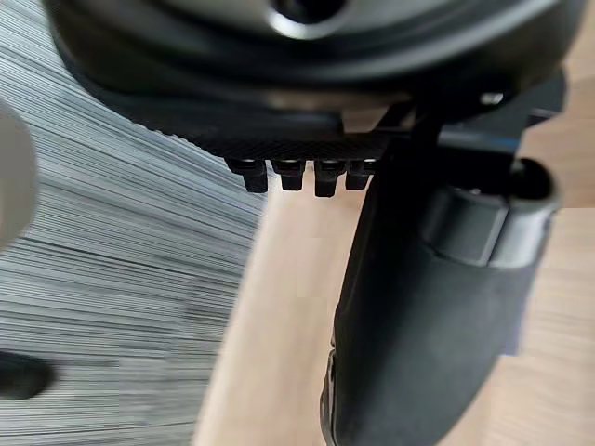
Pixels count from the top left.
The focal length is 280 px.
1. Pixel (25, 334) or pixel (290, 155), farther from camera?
Pixel (25, 334) is deeper.
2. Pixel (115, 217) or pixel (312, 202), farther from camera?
Pixel (312, 202) is deeper.
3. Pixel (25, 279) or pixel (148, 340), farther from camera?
Pixel (148, 340) is deeper.
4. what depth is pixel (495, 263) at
It's 4.6 centimetres away.
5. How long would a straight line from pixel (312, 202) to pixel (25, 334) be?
Best guess: 60.8 centimetres.
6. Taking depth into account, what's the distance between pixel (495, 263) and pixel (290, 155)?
Estimated: 5.6 centimetres.
